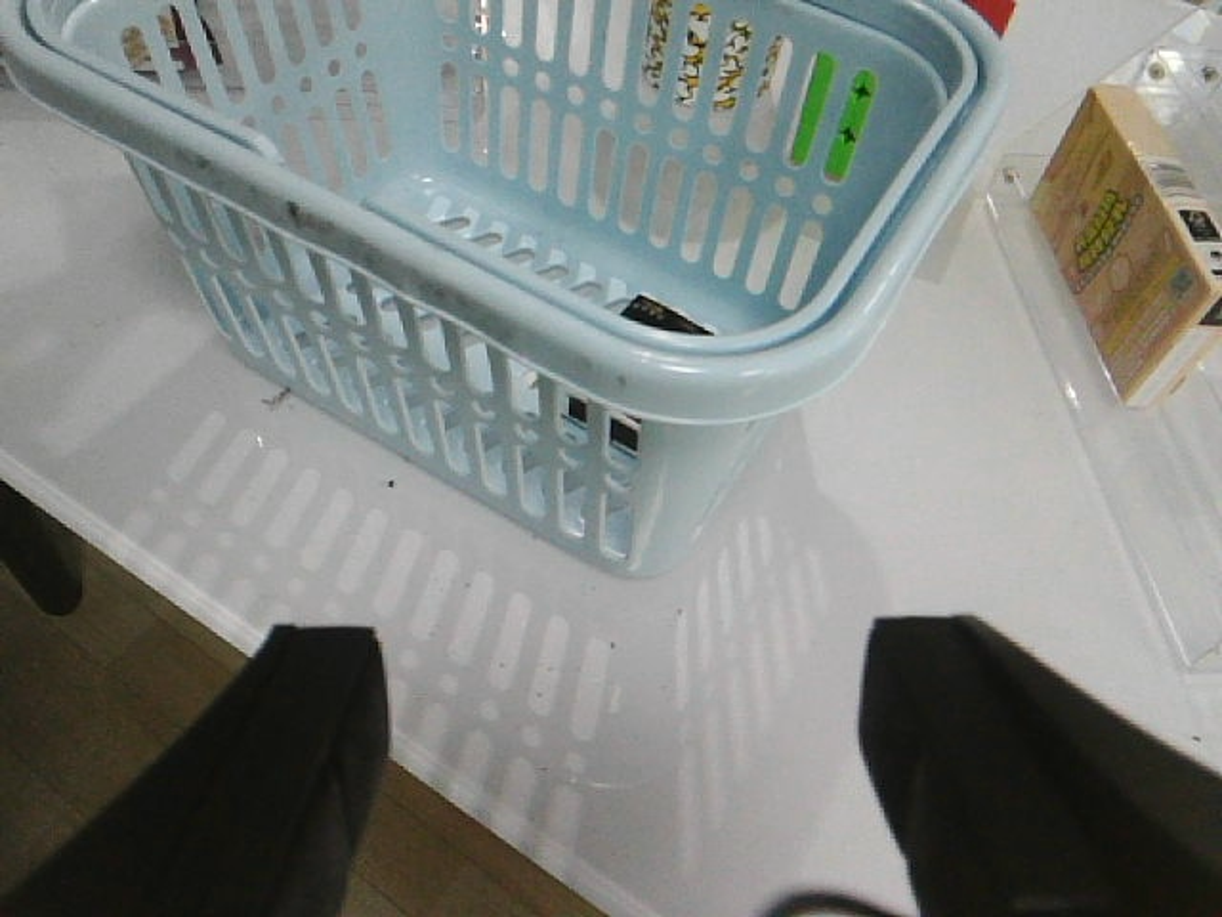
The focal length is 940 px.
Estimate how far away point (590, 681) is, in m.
0.382
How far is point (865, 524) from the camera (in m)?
0.436
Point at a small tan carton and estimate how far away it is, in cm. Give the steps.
Location: (1121, 214)
Endpoints: (1062, 274), (1207, 206)
Size in pixels = sqrt((1207 - 1062)^2 + (274 - 206)^2) = 160 px
Physical size: about 8.4 cm
Depth = focal length * physical size / size in pixels = 940 * 8.4 / 160 = 49.4 cm
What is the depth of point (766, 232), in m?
0.480
